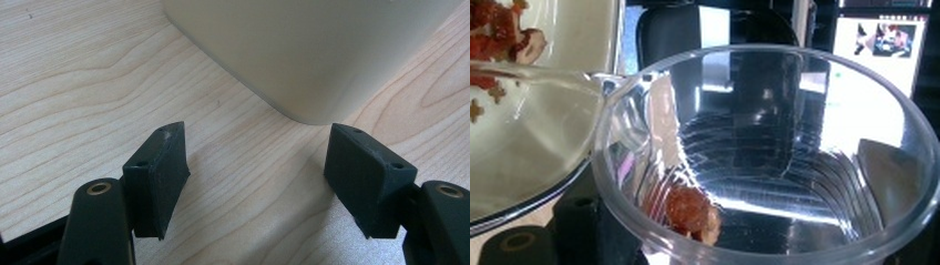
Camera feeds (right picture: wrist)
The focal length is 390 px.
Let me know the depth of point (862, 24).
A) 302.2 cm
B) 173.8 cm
B) 173.8 cm
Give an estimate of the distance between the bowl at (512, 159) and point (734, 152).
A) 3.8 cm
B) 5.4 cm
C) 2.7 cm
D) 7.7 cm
D) 7.7 cm
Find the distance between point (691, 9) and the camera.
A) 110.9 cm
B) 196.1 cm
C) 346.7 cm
A) 110.9 cm
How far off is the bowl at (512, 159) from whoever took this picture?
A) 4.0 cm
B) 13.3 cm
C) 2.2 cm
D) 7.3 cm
B) 13.3 cm
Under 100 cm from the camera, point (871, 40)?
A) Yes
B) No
B) No
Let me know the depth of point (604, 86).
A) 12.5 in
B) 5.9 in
B) 5.9 in
